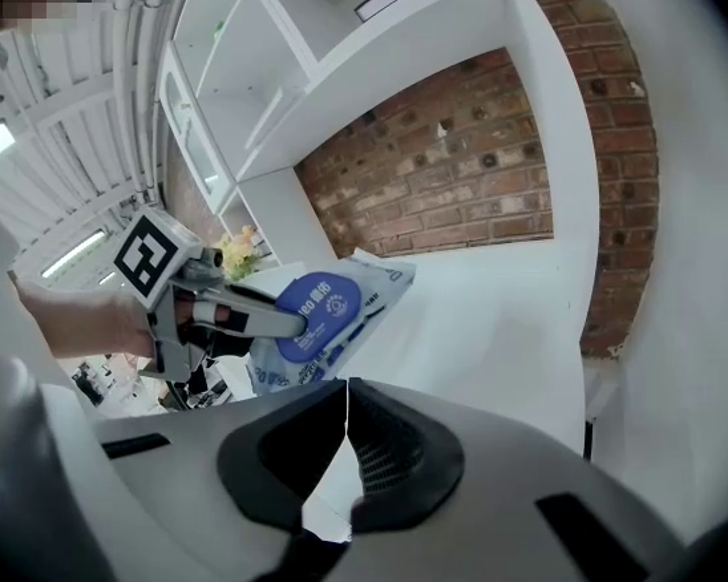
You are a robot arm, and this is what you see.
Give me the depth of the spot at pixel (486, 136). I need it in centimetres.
About 36.8 cm
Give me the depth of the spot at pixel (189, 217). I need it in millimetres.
About 1907 mm
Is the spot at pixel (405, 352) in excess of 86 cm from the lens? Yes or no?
No
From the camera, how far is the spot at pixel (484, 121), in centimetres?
About 34.9 cm
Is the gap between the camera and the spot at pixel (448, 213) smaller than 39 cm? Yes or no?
No
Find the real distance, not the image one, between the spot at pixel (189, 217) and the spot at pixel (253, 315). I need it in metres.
About 2.867 m
